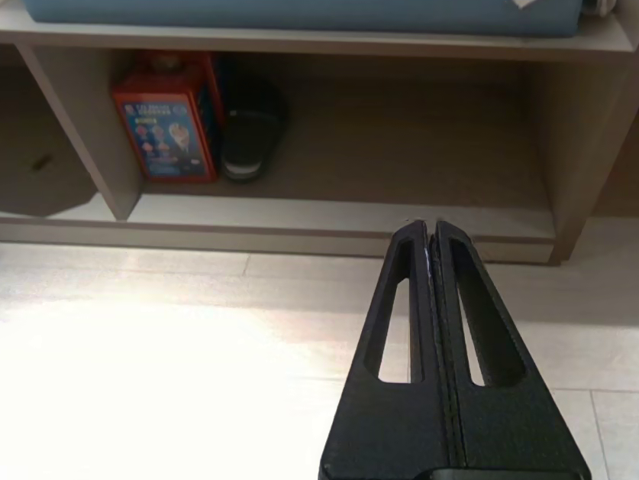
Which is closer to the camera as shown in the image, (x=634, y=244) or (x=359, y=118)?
(x=634, y=244)

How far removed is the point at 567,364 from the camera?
2.462 feet

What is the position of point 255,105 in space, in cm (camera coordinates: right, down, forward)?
(-12.2, -26.6, 102.2)

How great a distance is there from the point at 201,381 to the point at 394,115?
2.191 ft

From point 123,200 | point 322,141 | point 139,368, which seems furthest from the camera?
point 322,141

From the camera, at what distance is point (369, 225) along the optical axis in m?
0.89

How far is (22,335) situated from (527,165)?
0.96 meters

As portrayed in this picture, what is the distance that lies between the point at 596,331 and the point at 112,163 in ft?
2.84

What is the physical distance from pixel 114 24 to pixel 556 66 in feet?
2.34

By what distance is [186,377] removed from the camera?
2.646ft

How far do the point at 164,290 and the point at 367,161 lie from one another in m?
0.45

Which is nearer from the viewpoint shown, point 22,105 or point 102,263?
point 102,263

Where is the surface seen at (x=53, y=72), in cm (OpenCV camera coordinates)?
(-36.2, -23.1, 75.0)

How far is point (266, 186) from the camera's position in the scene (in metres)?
0.97

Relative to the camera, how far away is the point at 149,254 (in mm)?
984

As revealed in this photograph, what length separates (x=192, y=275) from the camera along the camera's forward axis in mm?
942

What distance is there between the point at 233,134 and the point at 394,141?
321 mm

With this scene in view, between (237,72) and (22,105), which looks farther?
(22,105)

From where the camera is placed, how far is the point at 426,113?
1.09m

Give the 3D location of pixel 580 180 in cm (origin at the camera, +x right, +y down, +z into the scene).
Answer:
(40.8, -9.4, 73.7)

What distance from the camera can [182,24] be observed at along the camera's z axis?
0.67 m

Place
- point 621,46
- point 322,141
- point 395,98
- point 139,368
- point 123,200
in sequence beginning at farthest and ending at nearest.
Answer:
point 395,98, point 322,141, point 123,200, point 139,368, point 621,46

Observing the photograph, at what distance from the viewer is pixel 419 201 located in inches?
35.98
